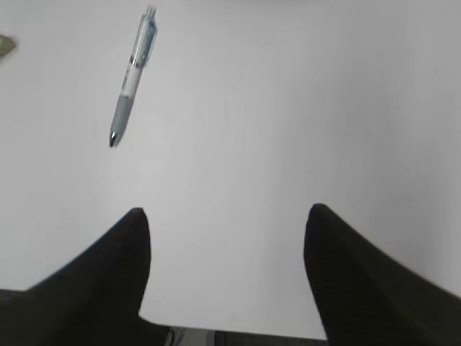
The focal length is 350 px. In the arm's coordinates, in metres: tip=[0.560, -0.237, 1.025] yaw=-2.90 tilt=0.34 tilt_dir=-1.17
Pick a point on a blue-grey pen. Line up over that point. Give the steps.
Blue-grey pen: at (132, 76)
Spot straight below the gripper: (237, 163)
Error right in the picture ≈ -0.102 m
Error up in the picture ≈ 0.086 m
Picture right, in the arm's axes = (cos(yaw), sin(yaw)) = (cos(-2.90), sin(-2.90)) = (-0.971, -0.239)
Picture up, in the arm's axes = (-sin(yaw), cos(yaw)) = (0.239, -0.971)
Move = error right × picture right + error up × picture up = -0.102 × (-0.971, -0.239) + 0.086 × (0.239, -0.971) = (0.120, -0.059) m
Target = tip + move = (0.560, -0.237) + (0.120, -0.059) = (0.680, -0.296) m
Length of the move = √(0.120² + (-0.059)²) = 0.134 m
Lined up to begin with (within 0.02 m)? 0.134 ≥ 0.02, so no
